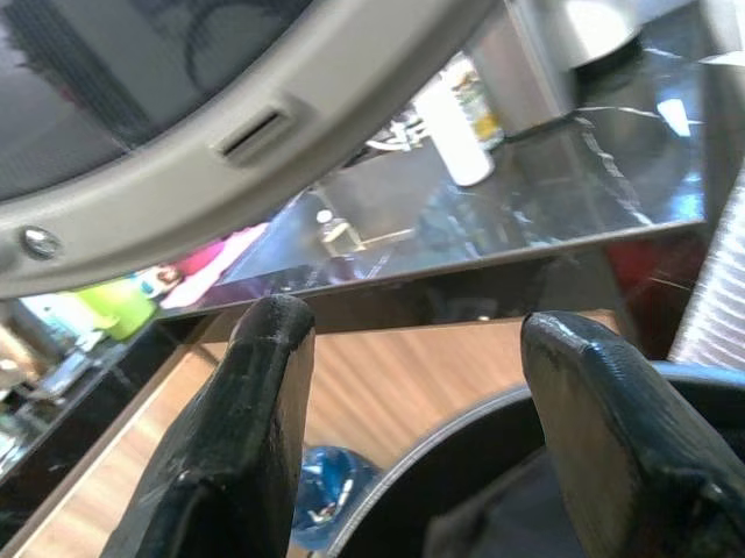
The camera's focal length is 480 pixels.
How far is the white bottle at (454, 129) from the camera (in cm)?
66.0
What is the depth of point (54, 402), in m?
1.131
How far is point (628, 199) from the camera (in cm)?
44.5
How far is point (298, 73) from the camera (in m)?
0.112
